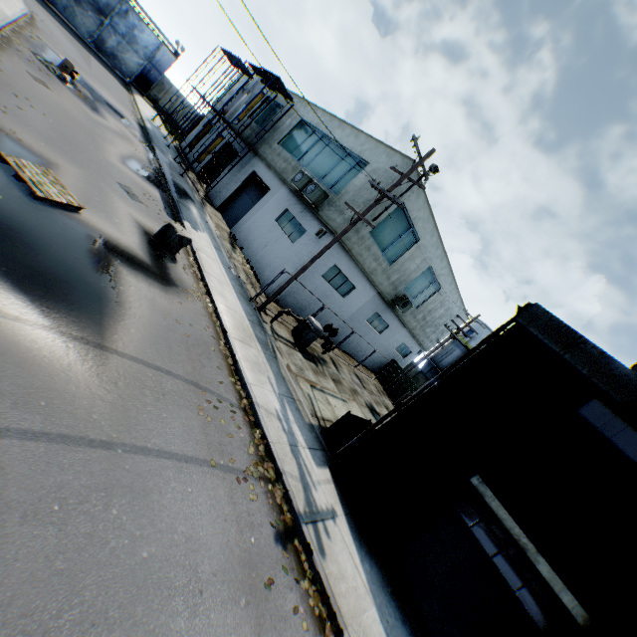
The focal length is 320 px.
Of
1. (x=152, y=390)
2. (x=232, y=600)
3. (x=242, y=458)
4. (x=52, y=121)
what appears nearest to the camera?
(x=232, y=600)

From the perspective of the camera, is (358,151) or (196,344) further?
(358,151)

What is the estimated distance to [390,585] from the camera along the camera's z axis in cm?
758

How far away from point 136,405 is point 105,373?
766 millimetres

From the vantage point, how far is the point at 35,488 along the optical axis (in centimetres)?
362

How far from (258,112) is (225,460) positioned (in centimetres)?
2852

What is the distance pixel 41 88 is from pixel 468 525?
20.8 meters

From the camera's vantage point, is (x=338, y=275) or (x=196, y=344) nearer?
(x=196, y=344)

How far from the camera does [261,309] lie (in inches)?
567

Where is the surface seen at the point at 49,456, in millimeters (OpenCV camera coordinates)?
(-3338, 1709, 3949)

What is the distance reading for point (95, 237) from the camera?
8.23 meters

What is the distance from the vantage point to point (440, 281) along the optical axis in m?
23.6

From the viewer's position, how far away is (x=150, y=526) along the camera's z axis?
14.2 ft

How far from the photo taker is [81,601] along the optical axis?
327cm

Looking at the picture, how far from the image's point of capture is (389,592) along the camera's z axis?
289 inches

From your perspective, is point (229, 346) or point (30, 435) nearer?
point (30, 435)

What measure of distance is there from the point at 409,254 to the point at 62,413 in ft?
61.5

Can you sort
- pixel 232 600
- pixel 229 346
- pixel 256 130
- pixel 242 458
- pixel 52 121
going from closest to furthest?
pixel 232 600
pixel 242 458
pixel 229 346
pixel 52 121
pixel 256 130

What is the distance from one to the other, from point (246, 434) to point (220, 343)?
3146mm

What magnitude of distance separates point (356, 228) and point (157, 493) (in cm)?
1450

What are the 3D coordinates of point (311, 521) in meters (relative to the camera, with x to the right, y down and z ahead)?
(-0.16, 4.37, 6.87)

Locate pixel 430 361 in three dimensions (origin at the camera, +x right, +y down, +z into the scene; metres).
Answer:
(13.72, 5.31, 39.03)

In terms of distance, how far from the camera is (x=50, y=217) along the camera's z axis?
7.30m
